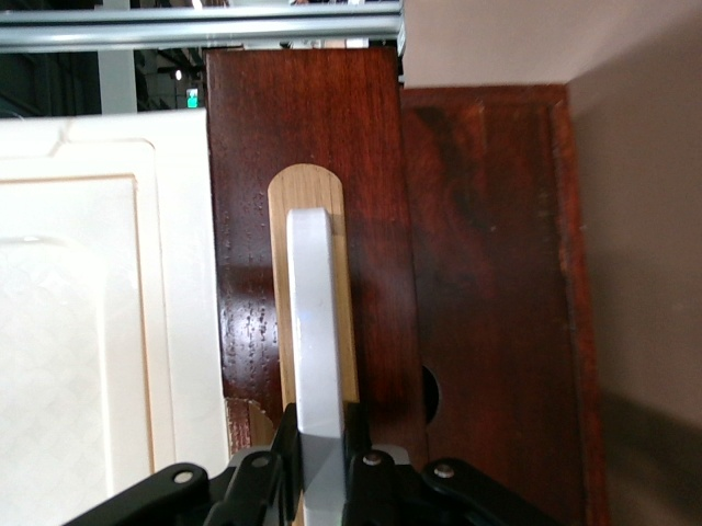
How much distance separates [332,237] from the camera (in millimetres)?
160

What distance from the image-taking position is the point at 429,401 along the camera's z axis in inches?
9.00

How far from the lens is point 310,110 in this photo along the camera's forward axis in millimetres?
171

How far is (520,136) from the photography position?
0.233 metres

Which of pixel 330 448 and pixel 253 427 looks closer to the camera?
pixel 330 448

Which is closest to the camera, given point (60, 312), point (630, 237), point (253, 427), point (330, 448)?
point (330, 448)

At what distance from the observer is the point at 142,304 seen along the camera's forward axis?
0.228 meters

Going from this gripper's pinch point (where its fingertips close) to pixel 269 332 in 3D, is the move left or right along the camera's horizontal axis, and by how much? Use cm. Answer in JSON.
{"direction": "left", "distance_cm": 2.1}

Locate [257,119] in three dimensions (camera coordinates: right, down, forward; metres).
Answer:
(-0.039, -0.060, 0.170)

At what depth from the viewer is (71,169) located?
0.743 ft

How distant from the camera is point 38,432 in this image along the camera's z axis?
227 mm

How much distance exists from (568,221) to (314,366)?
0.172 meters

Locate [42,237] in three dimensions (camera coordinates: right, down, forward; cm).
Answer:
(-16.7, -1.7, 22.6)

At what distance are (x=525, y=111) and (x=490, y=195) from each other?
5.1 cm

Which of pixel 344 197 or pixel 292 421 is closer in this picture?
pixel 292 421

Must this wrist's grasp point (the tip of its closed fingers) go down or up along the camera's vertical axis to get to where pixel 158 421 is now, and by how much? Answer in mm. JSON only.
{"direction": "down", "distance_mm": 29}

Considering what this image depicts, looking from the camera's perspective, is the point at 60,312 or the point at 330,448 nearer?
the point at 330,448

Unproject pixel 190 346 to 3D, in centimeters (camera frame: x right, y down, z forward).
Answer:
(-8.8, 4.2, 22.8)

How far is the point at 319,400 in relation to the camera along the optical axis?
0.136 meters

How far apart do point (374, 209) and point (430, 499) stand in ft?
0.344

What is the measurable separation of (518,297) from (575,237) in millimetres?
46

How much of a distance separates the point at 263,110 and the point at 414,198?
9.5 cm

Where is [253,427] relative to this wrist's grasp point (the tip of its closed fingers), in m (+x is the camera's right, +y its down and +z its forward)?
(-0.027, 0.009, 0.001)

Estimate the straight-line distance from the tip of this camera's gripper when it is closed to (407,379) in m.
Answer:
0.035

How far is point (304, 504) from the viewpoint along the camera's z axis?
133 millimetres

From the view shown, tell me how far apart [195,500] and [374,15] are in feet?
2.380

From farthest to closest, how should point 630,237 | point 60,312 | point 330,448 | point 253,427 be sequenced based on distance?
1. point 60,312
2. point 630,237
3. point 253,427
4. point 330,448
